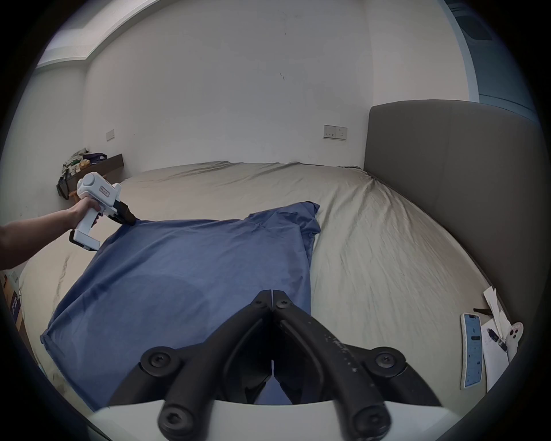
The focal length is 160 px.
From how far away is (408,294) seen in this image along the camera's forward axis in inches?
8.70

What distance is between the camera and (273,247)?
1.132 ft

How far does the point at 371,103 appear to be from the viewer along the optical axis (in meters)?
0.856

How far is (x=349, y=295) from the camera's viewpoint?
0.241 metres

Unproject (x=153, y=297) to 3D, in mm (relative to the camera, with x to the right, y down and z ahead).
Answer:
(-217, 136, 216)

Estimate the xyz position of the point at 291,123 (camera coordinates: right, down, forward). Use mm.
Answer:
(108, -683, 1007)

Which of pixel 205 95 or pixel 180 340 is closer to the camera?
pixel 180 340

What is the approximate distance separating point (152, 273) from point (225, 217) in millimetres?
252

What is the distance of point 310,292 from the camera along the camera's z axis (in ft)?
0.794

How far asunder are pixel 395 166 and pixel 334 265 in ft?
2.495

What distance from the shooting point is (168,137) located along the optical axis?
1048mm

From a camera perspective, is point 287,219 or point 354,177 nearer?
point 287,219

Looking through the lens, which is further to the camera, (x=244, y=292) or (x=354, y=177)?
(x=354, y=177)

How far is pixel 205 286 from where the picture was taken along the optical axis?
0.252m

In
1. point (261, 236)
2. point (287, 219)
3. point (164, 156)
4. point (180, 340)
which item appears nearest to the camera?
point (180, 340)

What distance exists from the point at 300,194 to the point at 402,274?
0.443 metres

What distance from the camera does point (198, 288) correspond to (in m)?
0.247

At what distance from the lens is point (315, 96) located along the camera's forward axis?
35.07 inches

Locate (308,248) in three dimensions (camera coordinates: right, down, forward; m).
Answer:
(0.070, 0.057, 0.337)

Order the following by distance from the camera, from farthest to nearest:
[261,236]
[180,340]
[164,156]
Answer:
[164,156]
[261,236]
[180,340]

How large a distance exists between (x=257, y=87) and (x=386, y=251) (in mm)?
1203

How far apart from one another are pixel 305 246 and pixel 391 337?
0.802 feet

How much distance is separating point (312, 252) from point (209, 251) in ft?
0.730
